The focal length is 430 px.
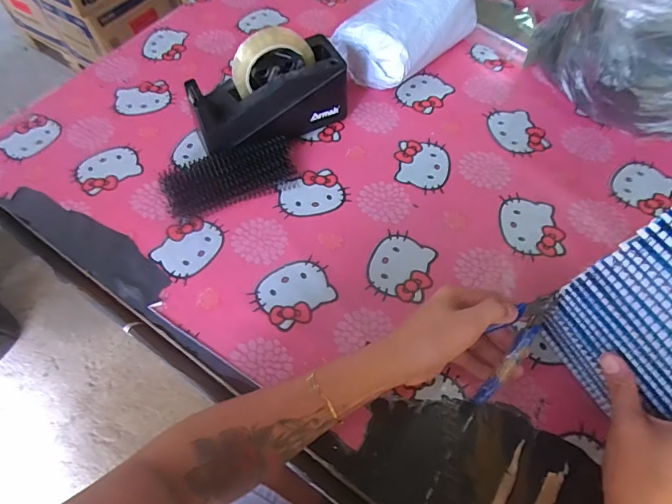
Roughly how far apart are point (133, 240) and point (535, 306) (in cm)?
45.0

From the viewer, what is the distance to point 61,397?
1314 millimetres

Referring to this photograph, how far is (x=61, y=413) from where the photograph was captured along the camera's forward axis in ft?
4.256

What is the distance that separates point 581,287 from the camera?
0.371 m

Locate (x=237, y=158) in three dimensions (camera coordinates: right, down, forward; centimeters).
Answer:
(-12.7, -12.0, 54.8)

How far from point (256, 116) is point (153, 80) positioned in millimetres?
246

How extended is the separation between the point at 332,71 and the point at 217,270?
287mm

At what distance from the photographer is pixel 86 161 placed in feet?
1.921

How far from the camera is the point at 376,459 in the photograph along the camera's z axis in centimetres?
39.3

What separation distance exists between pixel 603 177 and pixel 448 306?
0.354 m

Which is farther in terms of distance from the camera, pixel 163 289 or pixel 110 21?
pixel 110 21

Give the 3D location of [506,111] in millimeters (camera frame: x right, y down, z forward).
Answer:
(248, -205, 619)

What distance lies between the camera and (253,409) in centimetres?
36.0

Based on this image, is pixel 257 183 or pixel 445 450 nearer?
pixel 445 450

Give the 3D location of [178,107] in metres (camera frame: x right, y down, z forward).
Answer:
(-0.236, -0.217, 0.641)

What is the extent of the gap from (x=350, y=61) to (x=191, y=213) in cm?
32.3

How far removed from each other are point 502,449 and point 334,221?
30.1 centimetres

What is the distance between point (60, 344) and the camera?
4.755ft

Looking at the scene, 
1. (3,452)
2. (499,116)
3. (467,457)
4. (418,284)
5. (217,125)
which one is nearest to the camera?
(467,457)

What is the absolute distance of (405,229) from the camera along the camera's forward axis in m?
0.520

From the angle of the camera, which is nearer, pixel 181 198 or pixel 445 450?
pixel 445 450

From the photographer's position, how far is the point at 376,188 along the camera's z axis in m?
0.554

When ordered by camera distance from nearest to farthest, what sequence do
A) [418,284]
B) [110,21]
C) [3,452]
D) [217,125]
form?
[418,284], [217,125], [3,452], [110,21]
